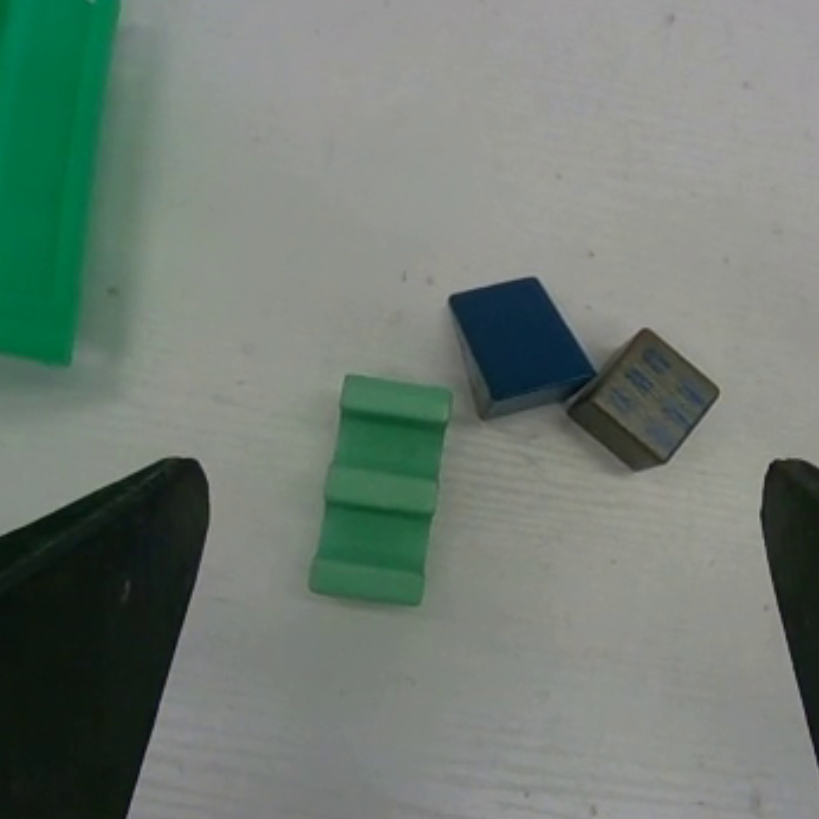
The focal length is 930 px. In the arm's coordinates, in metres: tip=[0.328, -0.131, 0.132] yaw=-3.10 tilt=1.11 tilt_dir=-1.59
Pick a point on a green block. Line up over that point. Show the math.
Green block: at (381, 485)
Where the gripper would land: (436, 570)
Offset right in the picture: about -0.017 m
Offset up in the picture: about 0.021 m
Picture right, in the arm's axes = (cos(yaw), sin(yaw)) = (cos(-3.10), sin(-3.10)) = (-0.999, -0.042)
Picture up, in the arm's axes = (-sin(yaw), cos(yaw)) = (0.042, -0.999)
Move = offset right * picture right + offset up * picture up = -0.017 * (-0.999, -0.042) + 0.021 * (0.042, -0.999) = (0.018, -0.020) m
Target = tip + move = (0.328, -0.131) + (0.018, -0.020) = (0.346, -0.151) m
Distance to move = sqrt(0.018^2 + (-0.020)^2) = 0.027 m
Already lined up (within 0.02 m)? 0.027 >= 0.02, so no
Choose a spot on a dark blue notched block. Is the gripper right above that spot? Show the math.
Dark blue notched block: at (523, 354)
Where the gripper would land: (436, 570)
Offset right in the picture: about 0.021 m
Offset up in the picture: about 0.058 m
Picture right, in the arm's axes = (cos(yaw), sin(yaw)) = (cos(-3.10), sin(-3.10)) = (-0.999, -0.042)
Picture up, in the arm's axes = (-sin(yaw), cos(yaw)) = (0.042, -0.999)
Move = offset right * picture right + offset up * picture up = 0.021 * (-0.999, -0.042) + 0.058 * (0.042, -0.999) = (-0.019, -0.059) m
Target = tip + move = (0.328, -0.131) + (-0.019, -0.059) = (0.309, -0.190) m
Distance to move = sqrt((-0.019)^2 + (-0.059)^2) = 0.062 m
Lined up (within 0.02 m)? 0.062 >= 0.02, so no
